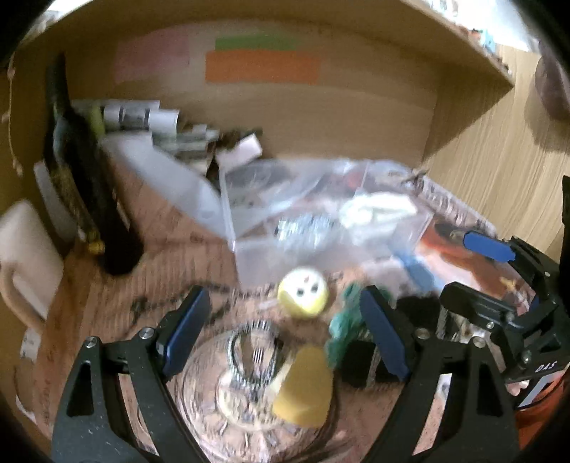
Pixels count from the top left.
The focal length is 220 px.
**Where in the image do you see a yellow-white ball toy, and how far from the camera (in millimetres)?**
x=303, y=297, 193 millimetres

**Taking depth into account, what's the distance between pixel x=120, y=306 and pixel x=266, y=199?**
266 millimetres

**What's the distance to pixel x=384, y=256 from the camera position?**
277 millimetres

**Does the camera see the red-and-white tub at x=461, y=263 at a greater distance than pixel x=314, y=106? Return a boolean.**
Not found

